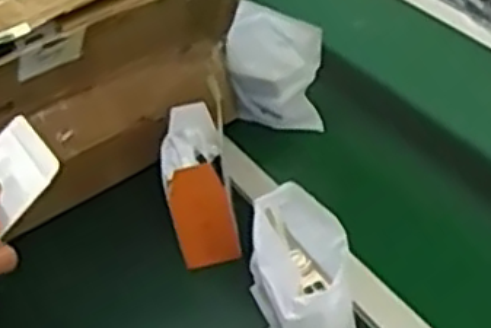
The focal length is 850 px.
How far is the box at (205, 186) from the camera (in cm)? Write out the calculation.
Opposite edges: (182, 105), (210, 266)
Physical size ≈ 18.6 cm
Apparent size = √((210 − 182)² + (266 − 105)²) = 163 px
Depth = focal length × physical size ÷ apparent size = 850 × 18.6 ÷ 163 = 97.0 cm
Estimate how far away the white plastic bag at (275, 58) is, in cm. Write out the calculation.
Opposite edges: (274, 10), (274, 130)
Physical size ≈ 16.0 cm
Apparent size = 130 − 10 = 120 px
Depth = focal length × physical size ÷ apparent size = 850 × 16.0 ÷ 120 = 113.3 cm
